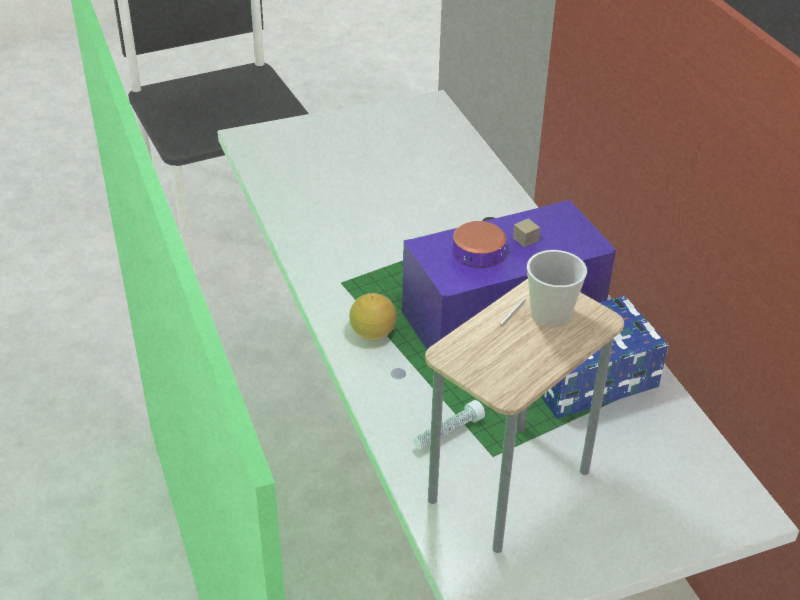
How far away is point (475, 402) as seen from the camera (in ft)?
5.74

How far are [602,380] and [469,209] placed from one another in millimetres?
721

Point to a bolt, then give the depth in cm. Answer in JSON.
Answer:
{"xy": [453, 422], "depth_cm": 172.7}

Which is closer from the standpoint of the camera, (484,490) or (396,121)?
(484,490)

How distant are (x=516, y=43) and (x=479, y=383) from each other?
211.2cm

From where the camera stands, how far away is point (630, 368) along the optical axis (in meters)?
1.76

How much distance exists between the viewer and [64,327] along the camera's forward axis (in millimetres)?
3176

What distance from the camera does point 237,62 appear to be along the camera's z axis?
14.326 feet

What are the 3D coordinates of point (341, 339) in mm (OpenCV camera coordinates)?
(-99, 67, 1905)

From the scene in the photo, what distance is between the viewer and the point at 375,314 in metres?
1.85

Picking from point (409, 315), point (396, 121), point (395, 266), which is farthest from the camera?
point (396, 121)

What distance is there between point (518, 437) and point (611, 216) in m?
0.91

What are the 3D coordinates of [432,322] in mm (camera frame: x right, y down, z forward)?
(52, 36, 1823)

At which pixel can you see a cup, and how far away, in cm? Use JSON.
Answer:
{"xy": [554, 298], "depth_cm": 144.6}

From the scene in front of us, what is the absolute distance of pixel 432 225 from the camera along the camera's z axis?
2.16 meters

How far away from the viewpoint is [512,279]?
1.78 meters

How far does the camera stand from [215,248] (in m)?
3.46

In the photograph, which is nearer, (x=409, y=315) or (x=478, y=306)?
(x=478, y=306)

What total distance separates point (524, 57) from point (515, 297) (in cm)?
190.3
